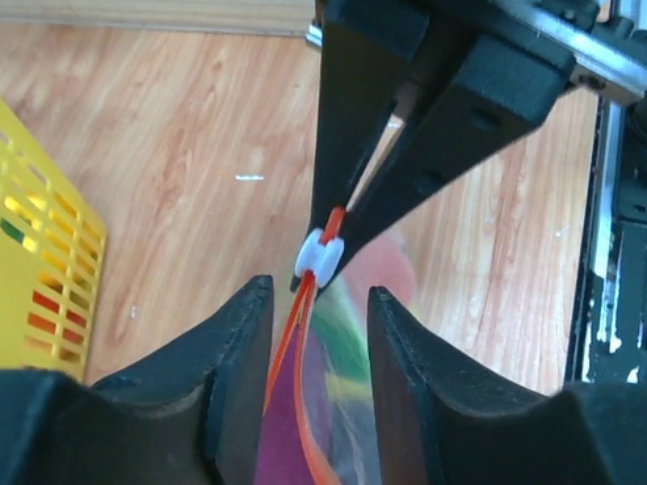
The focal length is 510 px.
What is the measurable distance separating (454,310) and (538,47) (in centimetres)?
33.3

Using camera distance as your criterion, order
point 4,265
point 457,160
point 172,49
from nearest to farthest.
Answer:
point 457,160 → point 4,265 → point 172,49

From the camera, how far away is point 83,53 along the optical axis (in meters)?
0.542

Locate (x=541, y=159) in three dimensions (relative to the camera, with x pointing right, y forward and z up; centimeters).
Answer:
(19.5, 45.6, 7.5)

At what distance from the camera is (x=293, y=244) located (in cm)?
45.0

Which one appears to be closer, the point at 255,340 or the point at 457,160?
the point at 255,340

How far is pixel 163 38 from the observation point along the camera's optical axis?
53.9 cm

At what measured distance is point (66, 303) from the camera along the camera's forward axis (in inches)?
15.00

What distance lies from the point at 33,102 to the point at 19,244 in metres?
0.279

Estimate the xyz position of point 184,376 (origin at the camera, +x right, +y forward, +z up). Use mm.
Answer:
(-21, 78, -20)

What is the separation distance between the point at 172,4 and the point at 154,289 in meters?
0.286

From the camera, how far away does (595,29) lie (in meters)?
0.111

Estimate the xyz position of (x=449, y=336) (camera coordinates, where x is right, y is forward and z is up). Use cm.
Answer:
(10.1, 41.3, -7.5)

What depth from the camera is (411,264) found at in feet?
1.427

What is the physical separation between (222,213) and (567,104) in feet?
1.101

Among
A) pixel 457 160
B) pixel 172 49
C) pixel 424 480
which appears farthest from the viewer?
pixel 172 49

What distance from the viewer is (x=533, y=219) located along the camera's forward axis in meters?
0.439

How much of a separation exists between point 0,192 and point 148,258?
0.169 meters

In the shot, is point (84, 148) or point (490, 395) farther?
point (84, 148)

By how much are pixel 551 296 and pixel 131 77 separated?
17.89 inches

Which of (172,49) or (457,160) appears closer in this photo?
(457,160)

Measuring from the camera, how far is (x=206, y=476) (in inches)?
2.78

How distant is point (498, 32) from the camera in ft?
0.348
